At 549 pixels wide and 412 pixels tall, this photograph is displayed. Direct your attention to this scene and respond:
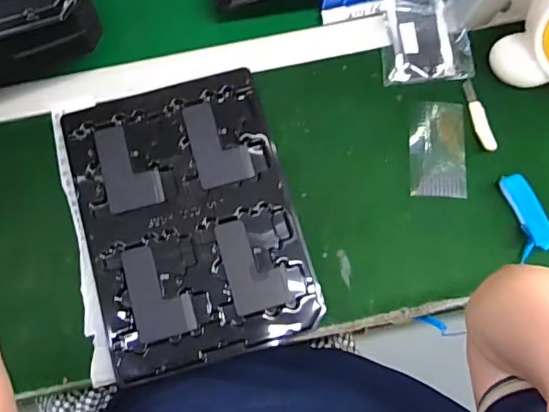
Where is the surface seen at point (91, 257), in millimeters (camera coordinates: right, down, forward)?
(-190, 53, 519)

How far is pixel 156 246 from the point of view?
0.521 meters

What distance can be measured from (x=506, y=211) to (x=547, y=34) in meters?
0.178

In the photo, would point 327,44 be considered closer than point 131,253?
No

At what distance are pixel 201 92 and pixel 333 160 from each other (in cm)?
16.4

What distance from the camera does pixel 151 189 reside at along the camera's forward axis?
0.536m

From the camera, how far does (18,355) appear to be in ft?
1.605

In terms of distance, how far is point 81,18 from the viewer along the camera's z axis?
461mm

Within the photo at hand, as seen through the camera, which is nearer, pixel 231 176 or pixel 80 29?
pixel 80 29

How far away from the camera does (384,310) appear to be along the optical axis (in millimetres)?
535

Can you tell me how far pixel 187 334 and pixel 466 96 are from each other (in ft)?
1.321

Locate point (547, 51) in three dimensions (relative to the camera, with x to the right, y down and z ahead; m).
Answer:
(0.272, -0.154, 0.530)

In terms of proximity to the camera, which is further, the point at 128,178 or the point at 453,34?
the point at 453,34

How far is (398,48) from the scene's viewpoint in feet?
1.948

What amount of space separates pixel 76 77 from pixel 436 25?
0.423m

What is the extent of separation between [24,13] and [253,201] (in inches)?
10.77

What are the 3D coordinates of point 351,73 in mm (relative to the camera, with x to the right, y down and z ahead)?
(87, -150, 590)

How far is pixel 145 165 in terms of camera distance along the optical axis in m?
0.542

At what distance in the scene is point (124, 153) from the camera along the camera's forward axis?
543 mm

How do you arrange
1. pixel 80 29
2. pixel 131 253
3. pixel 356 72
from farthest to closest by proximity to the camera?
pixel 356 72
pixel 131 253
pixel 80 29

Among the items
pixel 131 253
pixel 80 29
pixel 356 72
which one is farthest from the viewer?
pixel 356 72

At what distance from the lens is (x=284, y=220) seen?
1.759ft

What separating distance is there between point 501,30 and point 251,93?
10.92 inches
